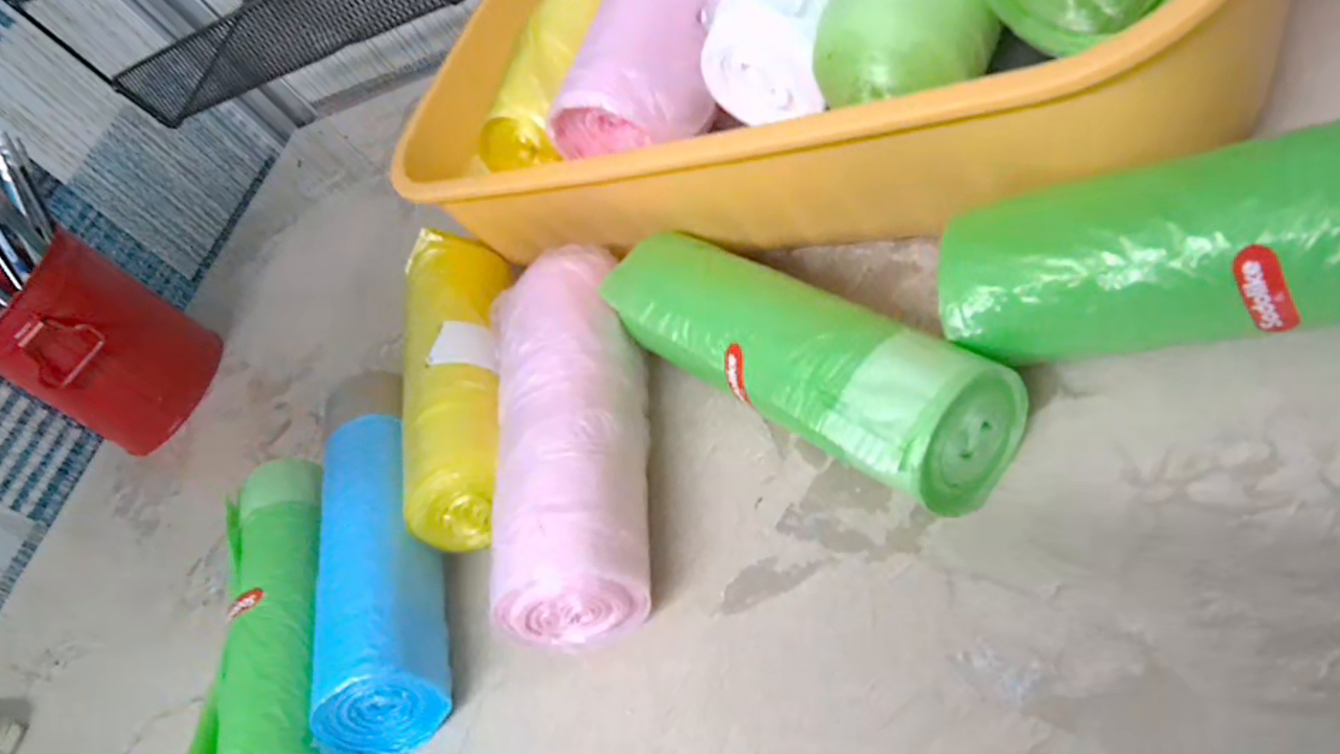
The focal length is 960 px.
The width across the green roll @ (914, 409) works out to 39 mm.
